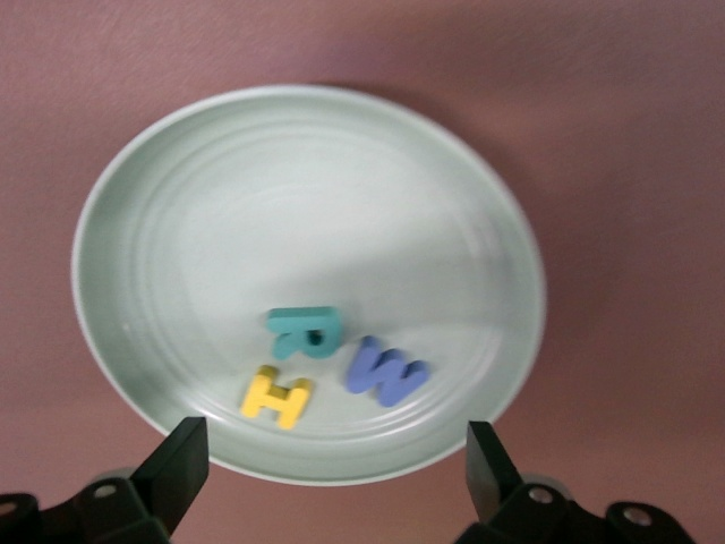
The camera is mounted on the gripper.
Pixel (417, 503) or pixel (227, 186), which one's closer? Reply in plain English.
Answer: Measured from the camera, the closer of pixel (227, 186) and pixel (417, 503) is pixel (227, 186).
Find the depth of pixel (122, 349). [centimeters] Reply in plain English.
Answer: The range from the camera to pixel (122, 349) is 20.7 cm.
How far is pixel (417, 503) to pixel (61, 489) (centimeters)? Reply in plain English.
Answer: The straight-line distance between pixel (417, 503) and pixel (61, 489) is 23.2 cm.
